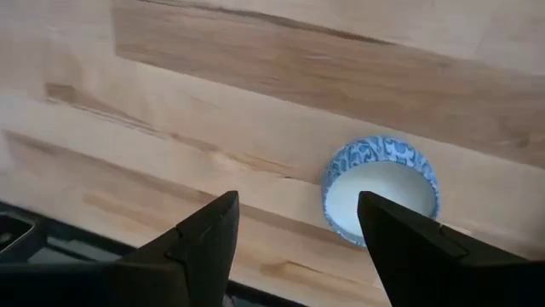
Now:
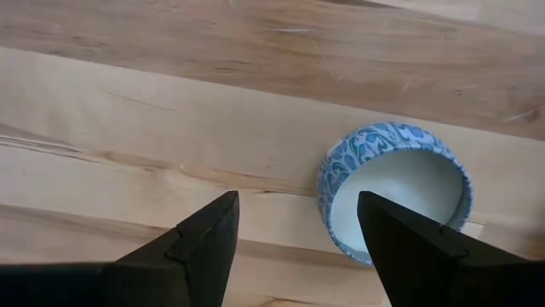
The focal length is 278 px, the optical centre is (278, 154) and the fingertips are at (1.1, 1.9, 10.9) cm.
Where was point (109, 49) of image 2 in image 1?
[183, 63]
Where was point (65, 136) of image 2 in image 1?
[149, 119]
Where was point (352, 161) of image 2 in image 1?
[345, 165]
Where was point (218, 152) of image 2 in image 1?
[252, 142]
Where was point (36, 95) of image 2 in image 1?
[133, 90]
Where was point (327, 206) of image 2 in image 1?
[324, 195]
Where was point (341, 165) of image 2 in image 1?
[337, 166]
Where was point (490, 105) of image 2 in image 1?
[481, 130]
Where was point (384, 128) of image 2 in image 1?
[375, 142]
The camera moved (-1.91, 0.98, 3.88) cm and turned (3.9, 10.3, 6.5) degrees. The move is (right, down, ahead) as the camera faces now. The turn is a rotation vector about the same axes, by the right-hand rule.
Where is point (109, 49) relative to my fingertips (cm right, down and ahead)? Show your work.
In image 1: (183, 63)
Lens distortion: small
Without the rotation = (183, 63) rotated by (-3.9, -10.3, -6.5) degrees = (116, 92)
Parallax in y = 92 - 49 = 43 px
Pixels from centre = 92 - 154 = -62 px
Depth = (focal length * move down - pixels from centre * move ahead) / parallax = (278 * 0.98 - (-62) * 3.88) / 43 = (272.44 - (-240.56)) / 43 = 513 / 43 = 11.9 cm
Right of the camera = (x - centre x) * depth / focal length = (109 - 278) * 11.9 / 278 = -7.2 cm
Down from the camera = (y - centre y) * depth / focal length = (49 - 154) * 11.9 / 278 = -4.5 cm
Offset = (right, down, depth) - fingertips = (-7.2, -4.5, 11.9) - (1.1, 1.9, 10.9) = (-8.3, -6.4, 1.0) cm
Would closing now pinch that exact spot? no
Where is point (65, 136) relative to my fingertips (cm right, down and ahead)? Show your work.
In image 1: (149, 119)
Lens distortion: small
Without the rotation = (149, 119) rotated by (-3.9, -10.3, -6.5) degrees = (80, 155)
Parallax in y = 155 - 136 = 19 px
Pixels from centre = 155 - 154 = 1 px
Depth = (focal length * move down - pixels from centre * move ahead) / parallax = (278 * 0.98 - 1 * 3.88) / 19 = (272.44 - 3.88) / 19 = 268.56 / 19 = 14.1 cm
Right of the camera: about -11.0 cm
Down from the camera: about -0.9 cm
Offset = (right, down, depth) - fingertips = (-11.0, -0.9, 14.1) - (1.1, 1.9, 10.9) = (-12.1, -2.8, 3.2) cm
Would closing now pinch that exact spot? no
